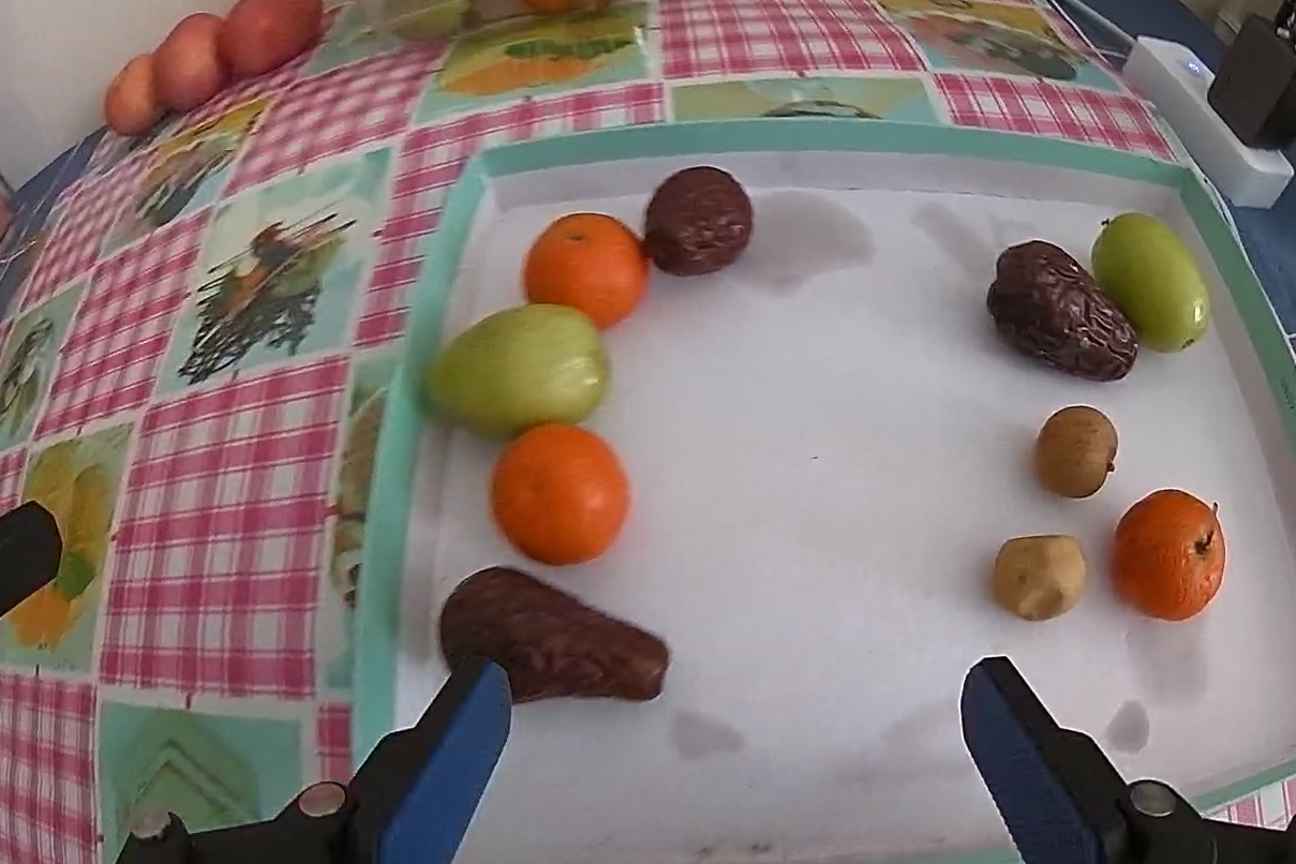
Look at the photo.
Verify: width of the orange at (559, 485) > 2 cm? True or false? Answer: true
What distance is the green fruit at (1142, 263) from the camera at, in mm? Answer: 172 mm
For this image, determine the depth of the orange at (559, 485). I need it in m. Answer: 0.148 m
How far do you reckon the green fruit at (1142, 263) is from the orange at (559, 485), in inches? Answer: 7.4 in
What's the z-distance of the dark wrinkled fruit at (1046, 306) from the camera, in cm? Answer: 16.9 cm
